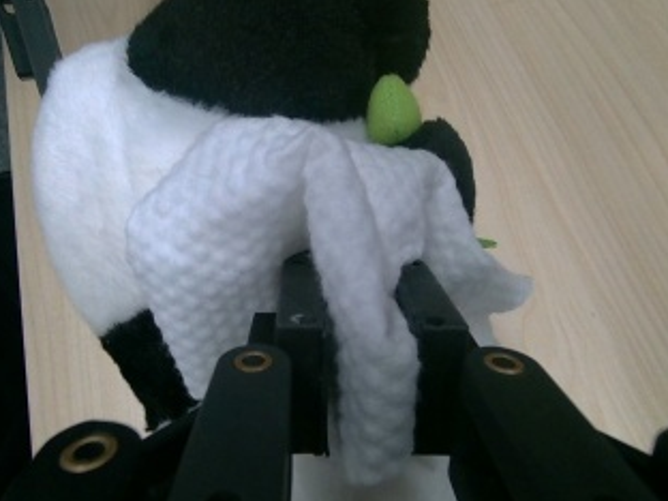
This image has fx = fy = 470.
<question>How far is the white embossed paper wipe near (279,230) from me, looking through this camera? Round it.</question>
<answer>3 in, roughly.</answer>
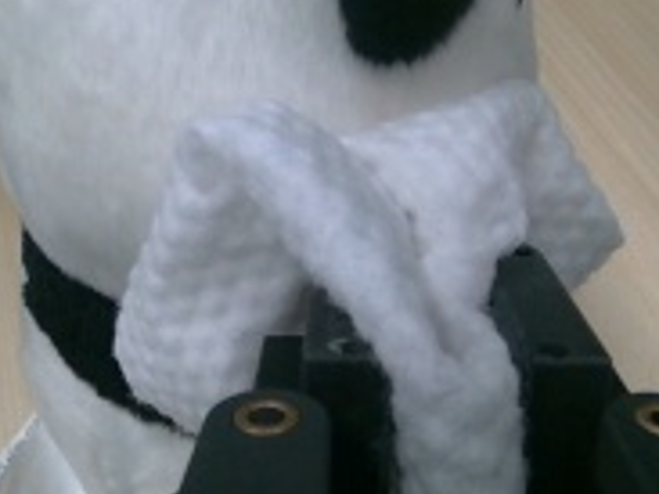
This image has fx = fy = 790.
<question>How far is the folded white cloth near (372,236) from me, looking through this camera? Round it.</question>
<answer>3 in, roughly.</answer>
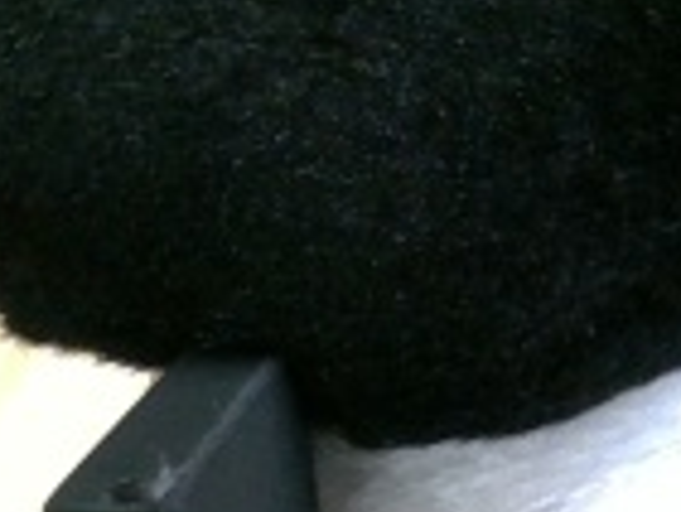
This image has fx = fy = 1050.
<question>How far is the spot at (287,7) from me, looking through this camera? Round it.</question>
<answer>3 in, roughly.</answer>
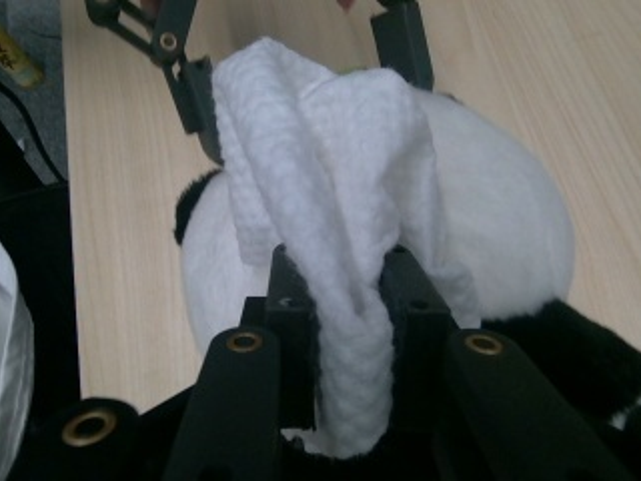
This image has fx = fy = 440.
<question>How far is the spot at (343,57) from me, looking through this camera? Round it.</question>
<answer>11 in, roughly.</answer>
